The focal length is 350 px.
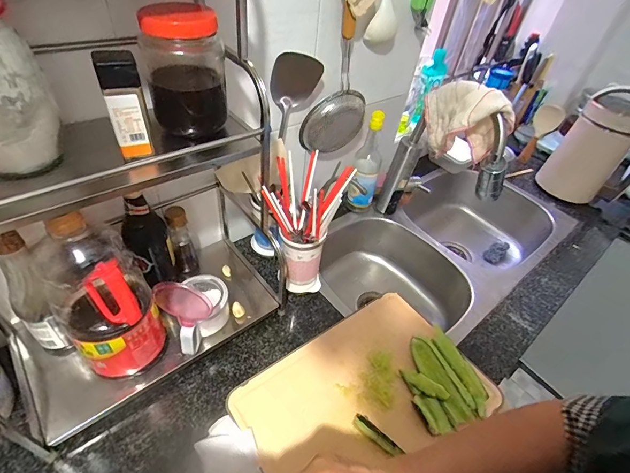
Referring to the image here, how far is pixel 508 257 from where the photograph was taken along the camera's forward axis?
1.088m

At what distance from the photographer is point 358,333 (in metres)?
0.655

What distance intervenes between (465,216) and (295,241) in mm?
810

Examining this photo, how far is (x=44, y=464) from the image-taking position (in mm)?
470

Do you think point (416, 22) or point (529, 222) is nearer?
point (416, 22)

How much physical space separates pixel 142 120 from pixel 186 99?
6.8 centimetres

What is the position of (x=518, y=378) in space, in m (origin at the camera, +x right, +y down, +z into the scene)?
(0.973, 0.676, 1.650)

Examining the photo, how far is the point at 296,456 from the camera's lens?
0.493 meters

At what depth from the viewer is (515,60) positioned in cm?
124.8

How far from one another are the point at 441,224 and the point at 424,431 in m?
0.818

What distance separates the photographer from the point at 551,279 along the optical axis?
84.8cm

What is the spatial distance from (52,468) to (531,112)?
156.5cm

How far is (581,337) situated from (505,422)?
1.242 m

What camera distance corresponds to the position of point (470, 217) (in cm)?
119.0

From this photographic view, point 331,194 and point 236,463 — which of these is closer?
point 236,463

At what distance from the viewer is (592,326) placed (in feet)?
4.074

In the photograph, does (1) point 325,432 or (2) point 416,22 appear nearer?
(1) point 325,432

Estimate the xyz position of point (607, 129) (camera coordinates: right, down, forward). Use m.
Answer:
(0.836, -0.305, 0.987)

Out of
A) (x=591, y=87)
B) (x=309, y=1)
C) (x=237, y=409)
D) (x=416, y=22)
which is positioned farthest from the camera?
(x=591, y=87)

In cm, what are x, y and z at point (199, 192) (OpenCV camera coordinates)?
(-22.4, -8.5, 66.8)

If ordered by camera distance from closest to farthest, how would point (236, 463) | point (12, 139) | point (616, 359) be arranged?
point (12, 139), point (236, 463), point (616, 359)

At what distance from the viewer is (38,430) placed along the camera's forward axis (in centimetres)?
46.9

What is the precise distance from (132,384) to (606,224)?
1359mm
